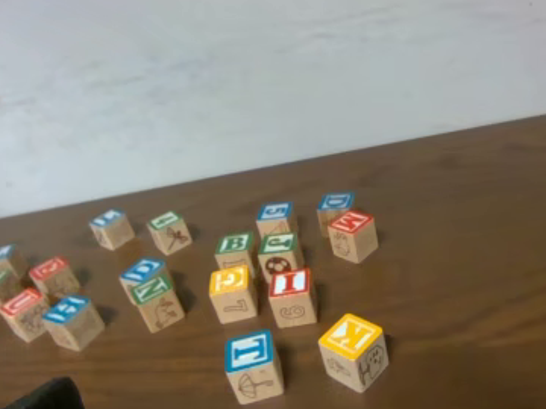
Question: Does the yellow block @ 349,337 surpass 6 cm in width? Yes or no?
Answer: no

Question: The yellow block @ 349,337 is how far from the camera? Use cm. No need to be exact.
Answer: 30

